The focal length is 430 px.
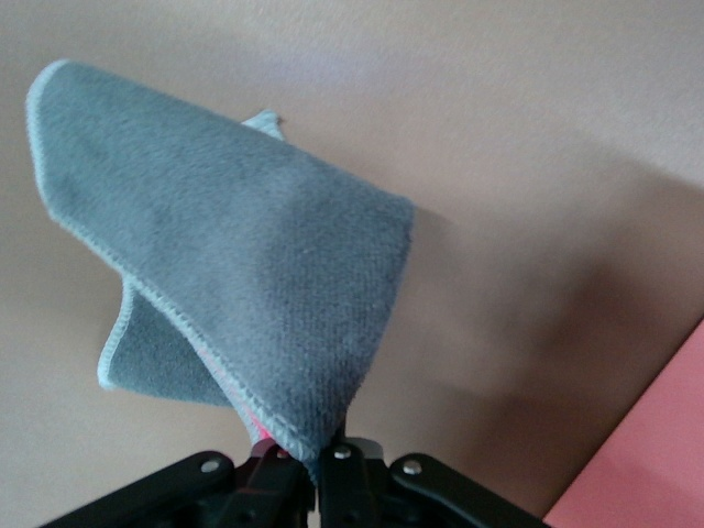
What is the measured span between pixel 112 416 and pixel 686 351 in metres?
0.275

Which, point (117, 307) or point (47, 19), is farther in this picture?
point (117, 307)

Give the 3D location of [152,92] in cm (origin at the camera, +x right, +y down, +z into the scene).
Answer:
(-7.8, -6.6, 16.2)

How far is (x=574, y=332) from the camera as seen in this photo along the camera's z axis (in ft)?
0.605

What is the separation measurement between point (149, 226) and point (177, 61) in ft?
0.215

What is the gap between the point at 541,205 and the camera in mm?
167

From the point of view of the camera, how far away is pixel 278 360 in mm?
127

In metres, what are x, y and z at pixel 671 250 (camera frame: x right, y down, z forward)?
(0.127, -0.006, 0.169)

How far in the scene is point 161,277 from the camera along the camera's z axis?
141mm

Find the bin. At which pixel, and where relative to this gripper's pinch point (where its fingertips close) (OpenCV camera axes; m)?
(649, 463), offset (0.132, 0.021, 0.009)

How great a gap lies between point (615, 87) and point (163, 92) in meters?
0.168

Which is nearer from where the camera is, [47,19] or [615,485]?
[47,19]

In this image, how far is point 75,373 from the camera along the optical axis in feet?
0.705

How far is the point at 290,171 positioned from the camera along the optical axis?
0.501 feet

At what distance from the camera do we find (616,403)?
195mm

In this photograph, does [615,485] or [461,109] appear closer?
[461,109]

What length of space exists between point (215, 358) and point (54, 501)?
0.690 ft

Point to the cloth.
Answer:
(221, 286)

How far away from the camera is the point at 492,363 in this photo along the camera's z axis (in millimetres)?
193
